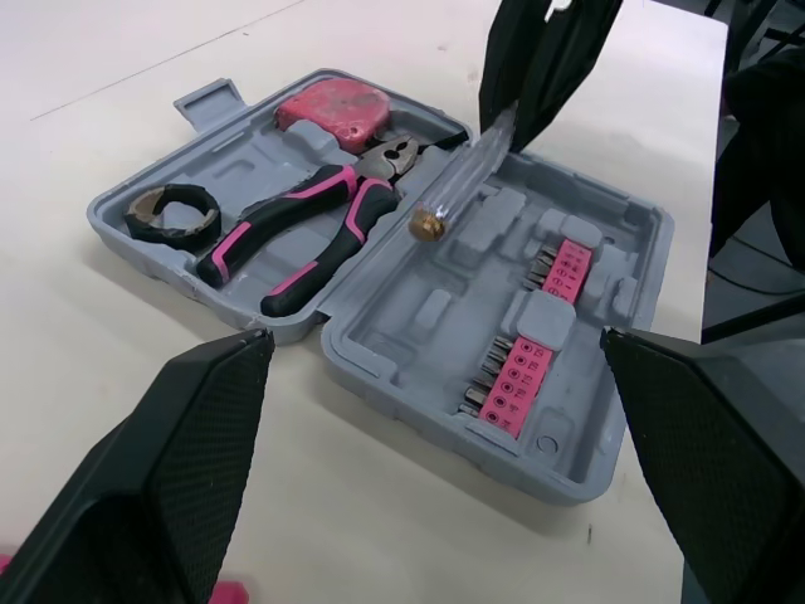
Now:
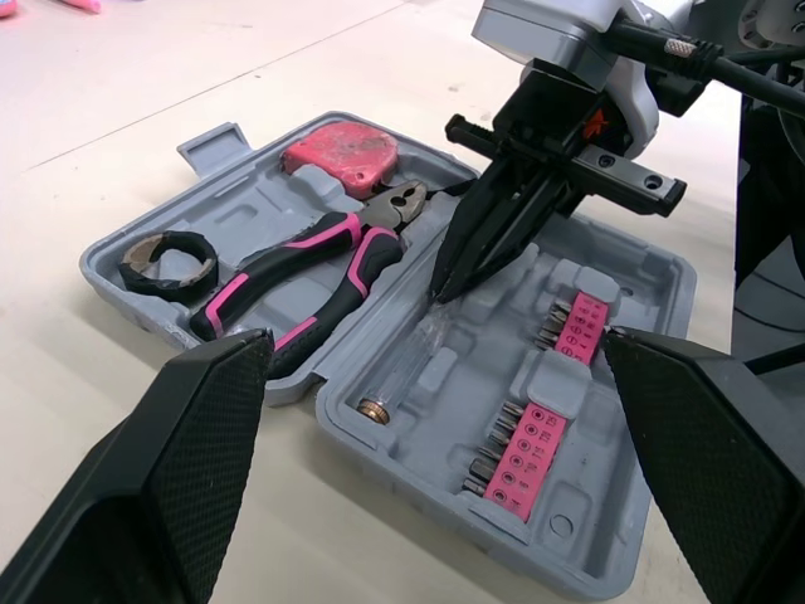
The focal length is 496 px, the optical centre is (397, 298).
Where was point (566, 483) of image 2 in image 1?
[552, 409]
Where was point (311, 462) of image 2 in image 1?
[318, 392]
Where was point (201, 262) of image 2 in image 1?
[204, 213]
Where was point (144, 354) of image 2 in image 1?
[153, 300]
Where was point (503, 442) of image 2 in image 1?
[495, 372]
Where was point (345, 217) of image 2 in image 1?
[340, 169]
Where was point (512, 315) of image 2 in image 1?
[502, 260]
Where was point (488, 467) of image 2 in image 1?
[481, 393]
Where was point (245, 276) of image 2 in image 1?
[248, 224]
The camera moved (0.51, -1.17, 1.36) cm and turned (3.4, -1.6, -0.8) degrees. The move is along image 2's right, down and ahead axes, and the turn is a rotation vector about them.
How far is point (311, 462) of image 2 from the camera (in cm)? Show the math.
Match in image 1: (318, 392)
Lens distortion: small
With the camera's turn undone = (318, 392) rotated by (-3.4, 1.6, 0.8) degrees = (330, 421)
Parallax in y = 421 - 462 = -41 px
Pixels from centre = 421 - 298 = 123 px
Depth = (focal length * move down - pixels from centre * move ahead) / parallax = (496 * (-1.17) - 123 * 1.36) / (-41) = (-580.32 - 167.28) / (-41) = -747.6 / (-41) = 18.2 cm
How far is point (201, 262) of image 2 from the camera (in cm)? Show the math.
Match in image 1: (204, 213)
Lens distortion: small
With the camera's turn undone = (204, 213) rotated by (-3.4, 1.6, 0.8) degrees = (222, 241)
Parallax in x = 222 - 201 = 21 px
Pixels from centre = 222 - 397 = -175 px
Depth = (focal length * move right - pixels from centre * move ahead) / parallax = (496 * 0.51 - (-175) * 1.36) / 21 = (252.96 - (-238)) / 21 = 490.96 / 21 = 23.4 cm
